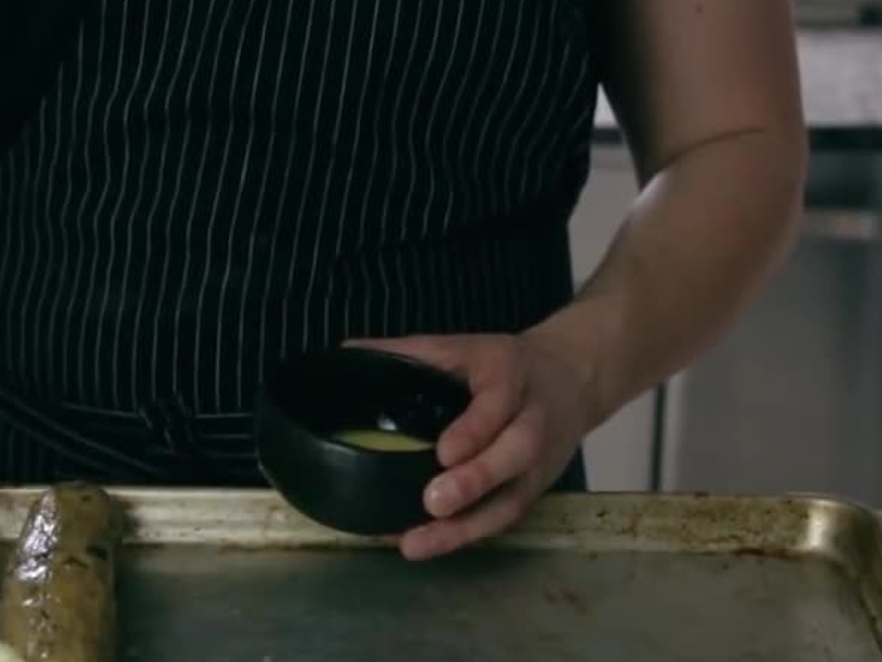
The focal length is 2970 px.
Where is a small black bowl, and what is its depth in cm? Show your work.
Location: (351, 464)
Endpoints: (259, 458), (466, 408)
Size in the image = √((466 - 259)² + (458 - 408)²) = 213 px
Physical size ≈ 9.1 cm
Distance from the camera = focal length × physical size / size in the image = 2970 × 9.1 / 213 = 126.9 cm
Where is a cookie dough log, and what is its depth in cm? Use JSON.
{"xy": [60, 641], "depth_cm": 116.6}
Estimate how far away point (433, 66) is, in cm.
149.0
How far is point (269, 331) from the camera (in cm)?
148.7
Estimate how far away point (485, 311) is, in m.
1.537
